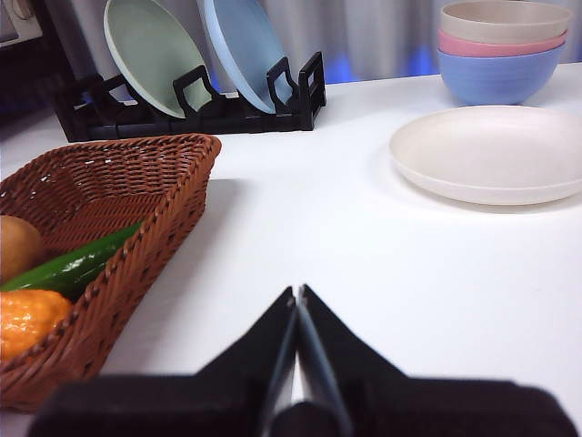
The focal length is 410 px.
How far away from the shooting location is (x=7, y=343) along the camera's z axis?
9.05 inches

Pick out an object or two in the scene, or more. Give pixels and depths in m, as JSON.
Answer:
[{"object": "potato", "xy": [15, 248], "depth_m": 0.297}, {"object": "cucumber", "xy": [68, 265], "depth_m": 0.293}, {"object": "stacked bowls", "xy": [499, 50], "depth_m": 0.476}, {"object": "cream plate", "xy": [492, 156], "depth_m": 0.430}, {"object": "corn", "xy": [25, 320], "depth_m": 0.236}]

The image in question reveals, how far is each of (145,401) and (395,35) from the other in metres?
0.791

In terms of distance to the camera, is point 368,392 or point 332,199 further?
point 332,199

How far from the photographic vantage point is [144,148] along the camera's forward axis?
0.432m

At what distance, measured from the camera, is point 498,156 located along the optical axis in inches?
16.87

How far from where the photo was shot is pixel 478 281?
0.935 feet

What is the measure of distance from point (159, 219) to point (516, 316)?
0.249m

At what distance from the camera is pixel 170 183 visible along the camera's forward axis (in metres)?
0.440

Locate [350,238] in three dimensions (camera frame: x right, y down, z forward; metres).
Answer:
(0.045, 0.019, 0.352)

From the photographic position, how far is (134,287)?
0.289 meters

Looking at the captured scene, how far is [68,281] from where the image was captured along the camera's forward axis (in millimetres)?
288

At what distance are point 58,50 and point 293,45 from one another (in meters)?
0.506

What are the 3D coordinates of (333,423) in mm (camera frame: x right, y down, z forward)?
(7, 39, 79)

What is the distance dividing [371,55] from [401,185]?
17.20 inches

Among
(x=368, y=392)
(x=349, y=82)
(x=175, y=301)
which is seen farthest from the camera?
(x=349, y=82)

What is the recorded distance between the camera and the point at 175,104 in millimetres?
640

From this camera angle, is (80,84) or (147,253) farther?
(80,84)
